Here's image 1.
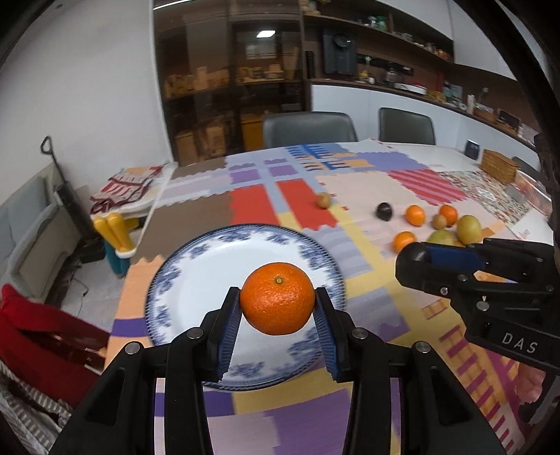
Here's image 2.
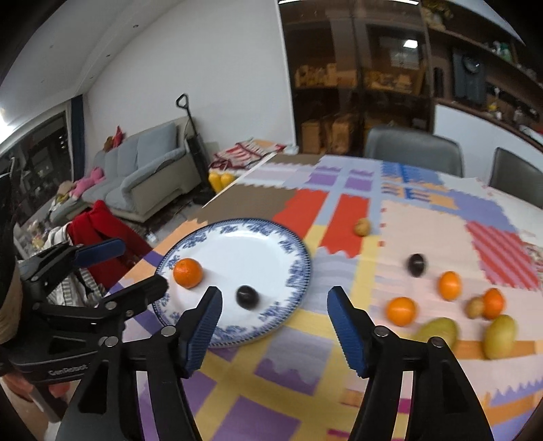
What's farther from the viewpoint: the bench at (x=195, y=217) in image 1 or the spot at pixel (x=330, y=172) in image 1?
The spot at pixel (x=330, y=172) in image 1 is the more distant one.
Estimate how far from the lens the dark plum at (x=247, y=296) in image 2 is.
Roughly 21.3 cm from the viewpoint.
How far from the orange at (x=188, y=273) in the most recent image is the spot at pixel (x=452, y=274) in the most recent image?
Roughly 32.6 cm.
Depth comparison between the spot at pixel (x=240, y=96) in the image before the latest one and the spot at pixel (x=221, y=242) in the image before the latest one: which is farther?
My answer is the spot at pixel (x=240, y=96) in the image before the latest one.
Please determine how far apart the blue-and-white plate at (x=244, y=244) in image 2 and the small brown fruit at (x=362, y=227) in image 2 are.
I'd say 17.8 cm.
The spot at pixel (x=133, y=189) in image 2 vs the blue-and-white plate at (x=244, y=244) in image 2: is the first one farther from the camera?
yes
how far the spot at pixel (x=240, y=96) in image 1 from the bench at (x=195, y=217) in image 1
Looks like 103.4 cm.
